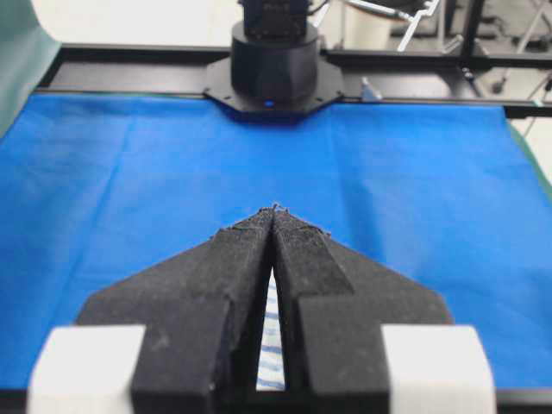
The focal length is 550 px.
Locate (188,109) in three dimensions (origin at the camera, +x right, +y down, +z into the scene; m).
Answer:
(-0.122, -0.146, 0.858)

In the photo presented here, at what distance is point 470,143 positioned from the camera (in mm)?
790

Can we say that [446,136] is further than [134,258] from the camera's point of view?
Yes

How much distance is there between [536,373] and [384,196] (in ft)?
1.979

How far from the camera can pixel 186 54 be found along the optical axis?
993 millimetres

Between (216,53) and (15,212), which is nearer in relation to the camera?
(15,212)

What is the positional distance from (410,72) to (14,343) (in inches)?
38.75

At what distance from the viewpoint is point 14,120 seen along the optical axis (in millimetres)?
821

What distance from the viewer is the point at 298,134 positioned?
80.2 centimetres

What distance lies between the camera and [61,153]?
0.752 m

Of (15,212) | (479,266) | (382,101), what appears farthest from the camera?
(382,101)

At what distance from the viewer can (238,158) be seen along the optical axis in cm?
74.6

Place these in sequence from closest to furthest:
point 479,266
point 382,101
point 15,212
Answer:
point 479,266
point 15,212
point 382,101

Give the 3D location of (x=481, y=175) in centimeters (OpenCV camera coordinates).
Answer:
(28.5, -3.6, 72.6)

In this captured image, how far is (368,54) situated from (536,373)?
0.985 metres

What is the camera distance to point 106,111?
0.843m

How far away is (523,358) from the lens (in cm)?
8.7

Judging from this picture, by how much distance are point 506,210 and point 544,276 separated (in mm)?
605

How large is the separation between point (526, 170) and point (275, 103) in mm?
366

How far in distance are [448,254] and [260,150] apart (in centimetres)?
65.3

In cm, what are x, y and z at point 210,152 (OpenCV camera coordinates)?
(-7.7, -7.0, 75.9)

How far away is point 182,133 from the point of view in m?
0.802

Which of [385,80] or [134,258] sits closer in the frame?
[134,258]
